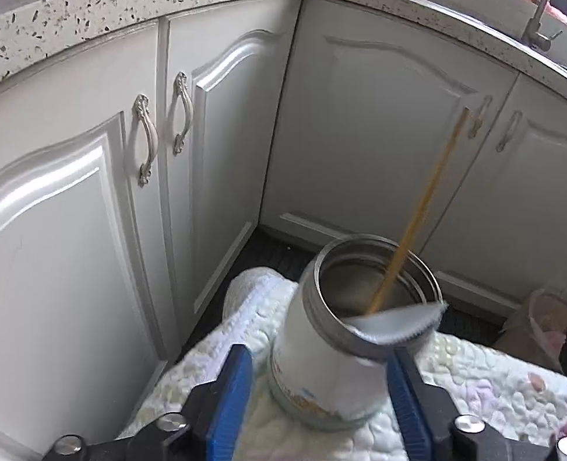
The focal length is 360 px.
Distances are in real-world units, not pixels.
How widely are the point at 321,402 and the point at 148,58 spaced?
33.6 centimetres

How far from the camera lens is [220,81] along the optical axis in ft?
1.573

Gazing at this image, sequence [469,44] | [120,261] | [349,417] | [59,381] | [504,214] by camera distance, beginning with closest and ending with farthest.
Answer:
[349,417] < [59,381] < [120,261] < [469,44] < [504,214]

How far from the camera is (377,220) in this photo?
0.917 meters

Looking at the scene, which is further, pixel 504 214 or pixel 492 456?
pixel 504 214

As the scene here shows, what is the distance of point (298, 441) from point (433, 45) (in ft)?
2.277

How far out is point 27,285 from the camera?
9.80 inches

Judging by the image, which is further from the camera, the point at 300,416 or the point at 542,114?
the point at 542,114

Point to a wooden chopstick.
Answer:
(425, 208)

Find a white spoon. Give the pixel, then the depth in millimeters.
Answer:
[395,324], 188 millimeters

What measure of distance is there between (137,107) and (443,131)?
2.039 feet

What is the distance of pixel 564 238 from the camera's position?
28.10 inches

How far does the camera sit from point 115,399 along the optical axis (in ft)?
1.510

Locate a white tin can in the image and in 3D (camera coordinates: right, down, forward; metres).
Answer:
(328,374), at (0.026, 0.084, 0.197)

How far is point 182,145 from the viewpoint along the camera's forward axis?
44.4cm

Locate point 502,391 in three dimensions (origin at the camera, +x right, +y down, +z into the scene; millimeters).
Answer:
(219, 158, 286)

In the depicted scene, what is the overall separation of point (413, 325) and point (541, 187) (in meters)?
0.730

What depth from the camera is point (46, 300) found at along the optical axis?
279 millimetres

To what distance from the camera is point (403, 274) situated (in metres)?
0.221

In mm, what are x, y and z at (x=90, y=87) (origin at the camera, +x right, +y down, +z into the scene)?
(-160, -121, 250)
